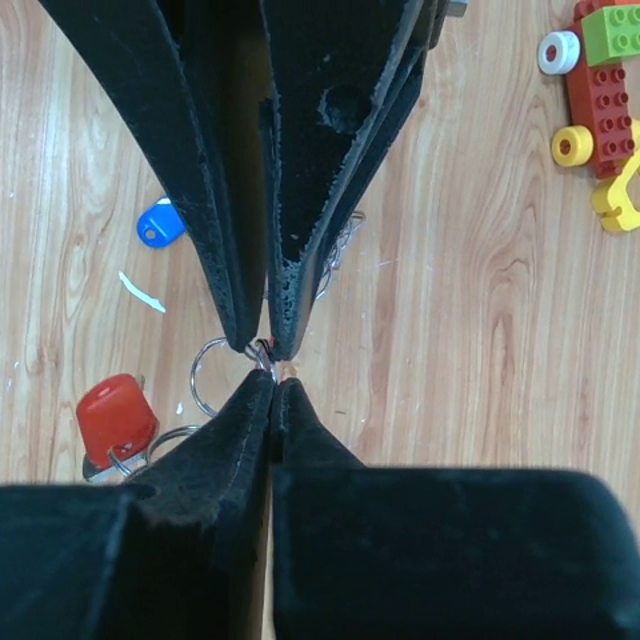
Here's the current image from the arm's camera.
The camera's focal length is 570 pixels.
Query: Which direction, left or right, would the toy blocks located at (602, 96) need to go to end up on the other side of the blue key located at (162, 224) as seen by the camera?
Result: left
Query: Going by the picture, should the toy blocks located at (602, 96) be shifted left or right to make it less off-centre?
Result: left
Query: Using screen coordinates where y increases downward, is the dy needed to move a cursor from the blue key located at (162, 224) to the toy blocks located at (602, 96) positive or negative?
Result: negative
